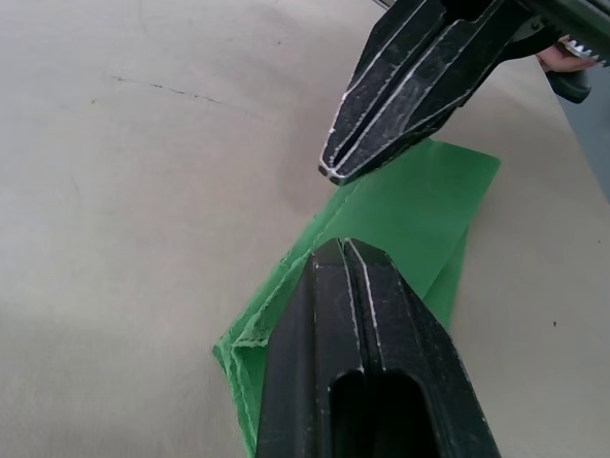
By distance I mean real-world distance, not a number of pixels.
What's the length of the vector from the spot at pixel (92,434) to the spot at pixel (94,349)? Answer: about 0.7 in
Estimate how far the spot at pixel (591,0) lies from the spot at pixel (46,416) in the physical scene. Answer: about 6.4 in
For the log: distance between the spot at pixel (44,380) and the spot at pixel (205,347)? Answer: about 1.3 in
